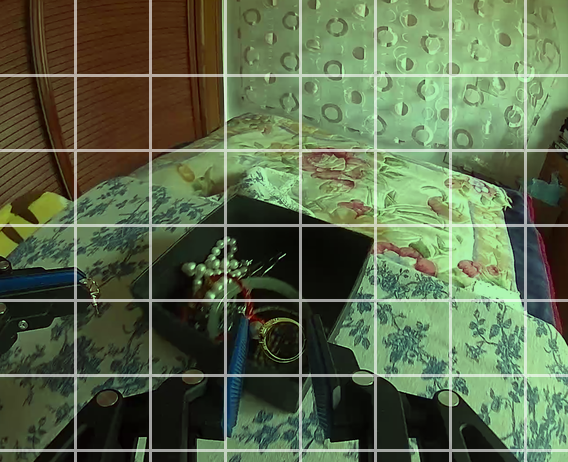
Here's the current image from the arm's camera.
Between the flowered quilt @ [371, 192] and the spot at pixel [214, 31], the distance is 1803 mm.
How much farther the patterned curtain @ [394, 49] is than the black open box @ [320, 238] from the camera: 1239 mm.
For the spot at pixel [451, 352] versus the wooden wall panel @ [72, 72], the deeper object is the wooden wall panel @ [72, 72].
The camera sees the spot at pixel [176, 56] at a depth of 992 mm.
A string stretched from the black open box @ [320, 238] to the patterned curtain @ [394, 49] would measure 1853 mm.
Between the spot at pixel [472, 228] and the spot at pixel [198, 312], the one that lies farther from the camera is the spot at pixel [472, 228].
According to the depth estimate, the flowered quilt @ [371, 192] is 938 mm from the camera.
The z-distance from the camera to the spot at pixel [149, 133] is 1023 mm.
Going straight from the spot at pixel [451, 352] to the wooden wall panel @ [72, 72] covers 1088 mm.
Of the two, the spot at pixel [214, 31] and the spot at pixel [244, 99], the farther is the spot at pixel [244, 99].
